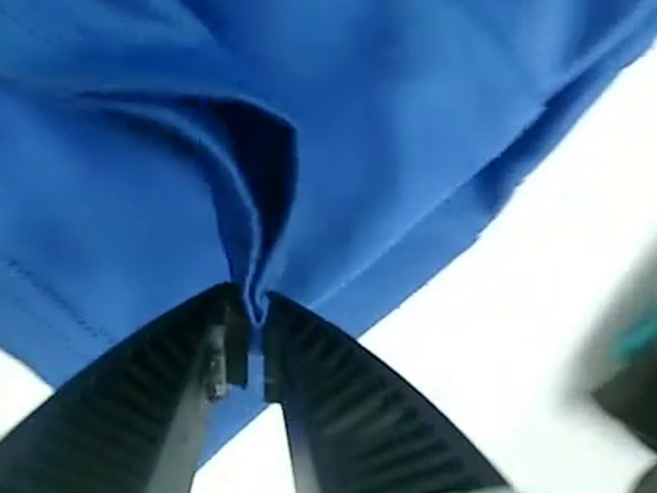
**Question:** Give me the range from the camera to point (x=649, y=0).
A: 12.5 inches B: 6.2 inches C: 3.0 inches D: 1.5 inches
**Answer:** B: 6.2 inches

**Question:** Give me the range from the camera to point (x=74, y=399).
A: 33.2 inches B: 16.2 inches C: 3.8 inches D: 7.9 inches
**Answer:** C: 3.8 inches

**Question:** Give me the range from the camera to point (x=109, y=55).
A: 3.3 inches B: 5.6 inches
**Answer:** B: 5.6 inches

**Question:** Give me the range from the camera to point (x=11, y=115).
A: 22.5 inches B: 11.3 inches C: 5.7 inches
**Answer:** C: 5.7 inches

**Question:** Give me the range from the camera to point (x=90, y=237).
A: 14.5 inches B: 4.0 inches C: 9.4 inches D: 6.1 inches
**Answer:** D: 6.1 inches

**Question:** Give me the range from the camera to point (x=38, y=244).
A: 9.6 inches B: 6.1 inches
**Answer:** B: 6.1 inches

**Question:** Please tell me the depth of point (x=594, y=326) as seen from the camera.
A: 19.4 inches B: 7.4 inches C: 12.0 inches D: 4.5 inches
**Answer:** B: 7.4 inches

